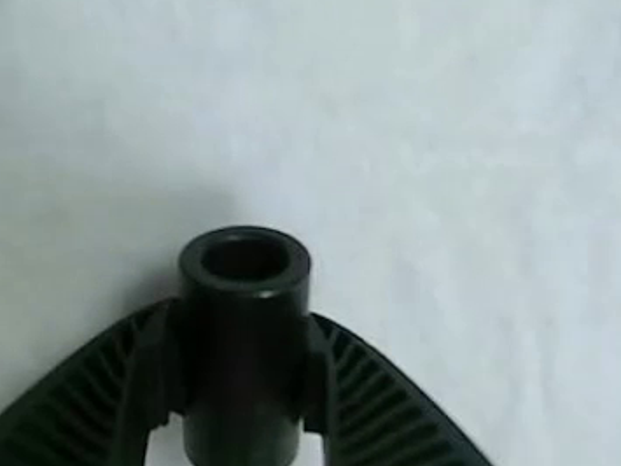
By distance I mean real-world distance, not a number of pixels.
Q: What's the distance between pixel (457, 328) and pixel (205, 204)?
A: Roughly 1.8 inches.
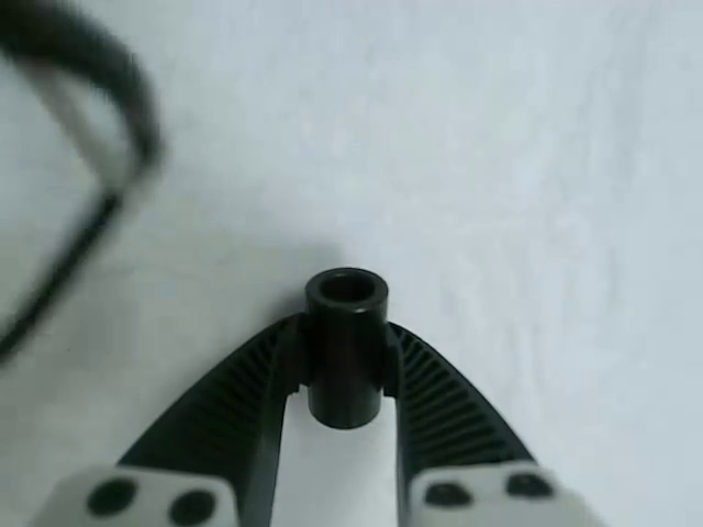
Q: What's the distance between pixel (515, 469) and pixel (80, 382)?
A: Roughly 4.1 inches.
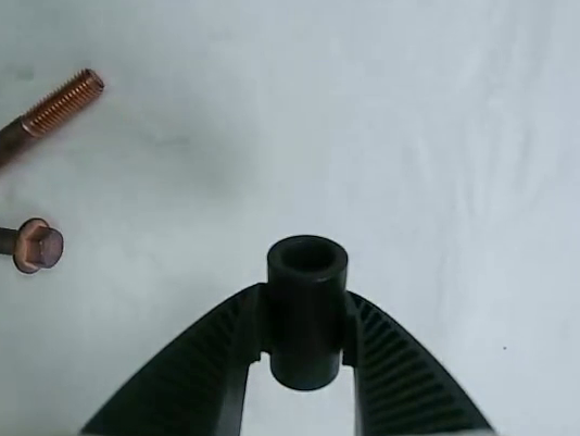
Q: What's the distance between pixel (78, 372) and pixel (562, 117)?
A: Roughly 8.4 inches.
